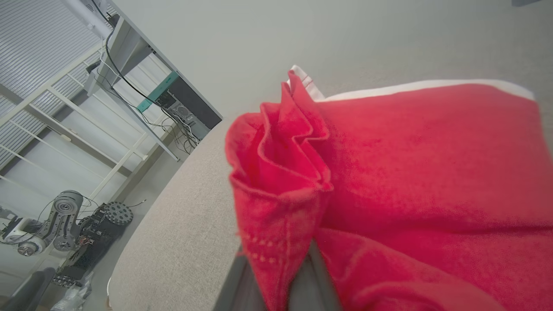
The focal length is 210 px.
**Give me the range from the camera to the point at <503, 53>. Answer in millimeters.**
roughly 166 mm

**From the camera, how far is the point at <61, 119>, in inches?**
roughly 62.6 in

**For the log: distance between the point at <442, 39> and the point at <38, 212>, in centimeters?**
roughly 236.5 cm

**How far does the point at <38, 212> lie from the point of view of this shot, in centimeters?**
roughly 149.5 cm

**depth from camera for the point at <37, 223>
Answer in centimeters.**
roughly 119.2 cm

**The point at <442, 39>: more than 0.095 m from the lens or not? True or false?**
true

